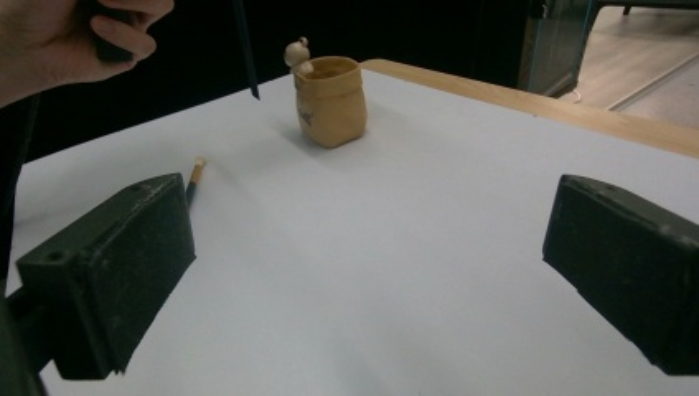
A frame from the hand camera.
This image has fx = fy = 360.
> I want the one farther from the camera, the spot at (571, 33) or the small tan sack-shaped pot at (330, 101).
The spot at (571, 33).
> Which of these is closer to the viewer: the spot at (152, 271) or the spot at (488, 205)?
The spot at (152, 271).
> Please report how much more distance separates the camera from the spot at (630, 179) than from the spot at (584, 360). No need to be exact. Say it as you would aloud.
One hundred six millimetres.
> What's the range from the camera to the spot at (688, 132)? No need to be exact. Say it as you would aloud.
Three hundred sixty-two millimetres.
> distance from camera to the spot at (622, 70)? No need to be exact. Say it as you would aloud.
Two thousand one hundred seventy millimetres.
> I'm wondering how far the spot at (488, 205) is from the small tan sack-shaped pot at (330, 101). No need to be exact. Say it as you would aloud.
One hundred eighty-two millimetres.
